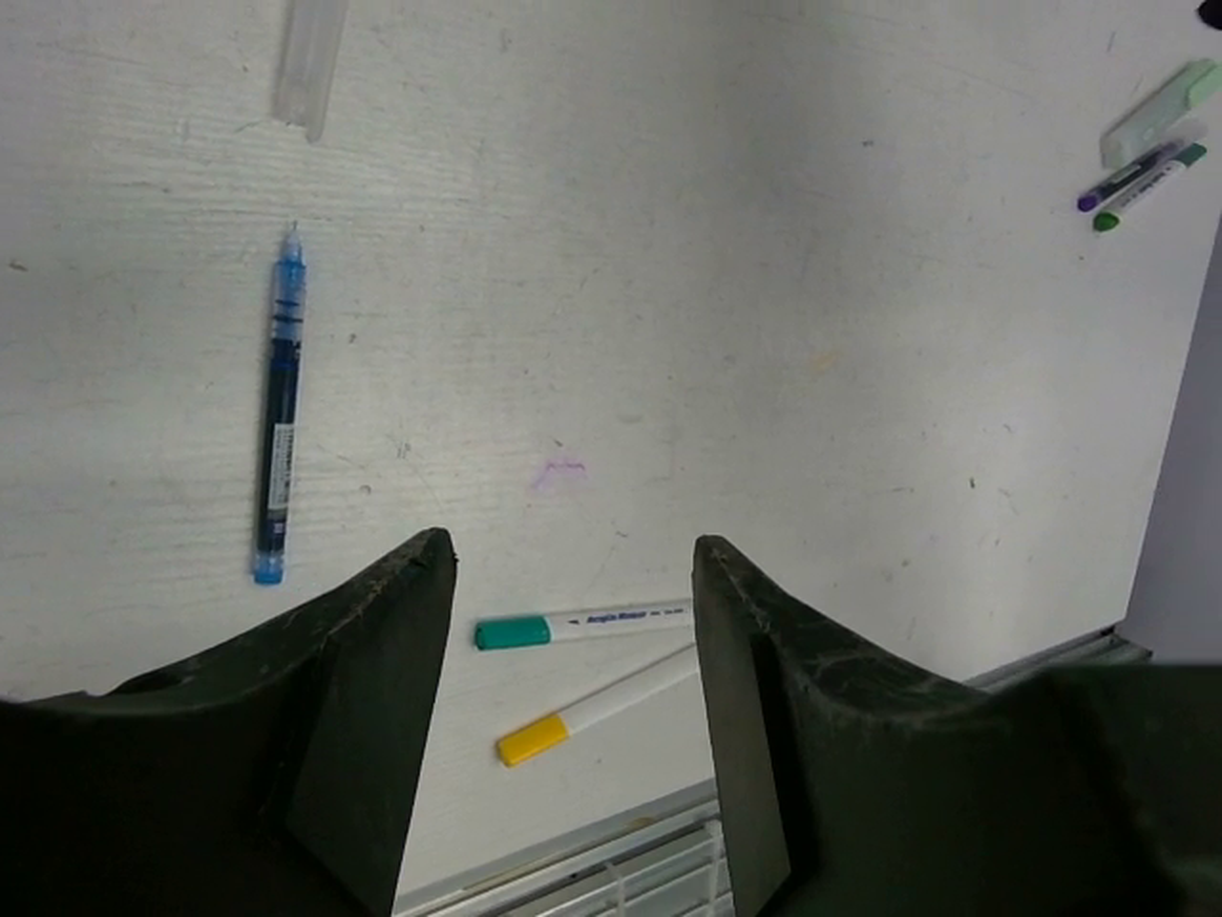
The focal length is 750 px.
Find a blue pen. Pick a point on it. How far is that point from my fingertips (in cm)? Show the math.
Where the fingertips would meet: pixel (569, 550), depth ≈ 14.9 cm
Blue pen: pixel (291, 268), depth ≈ 24.1 cm
Ahead = object depth - fingertip depth = 24.1 - 14.9 = 9.2 cm
Right of the fingertips ≈ -9.3 cm
Down from the fingertips ≈ -8.0 cm
Distance = sqrt(ahead^2 + right^2 + down^2) = sqrt(9.2^2 + (-9.3)^2 + (-8.0)^2) = 15.3 cm
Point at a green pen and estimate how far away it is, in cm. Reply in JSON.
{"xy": [1110, 218], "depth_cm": 48.2}
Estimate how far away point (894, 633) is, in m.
0.48
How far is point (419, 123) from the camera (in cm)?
25.6
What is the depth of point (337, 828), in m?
0.09
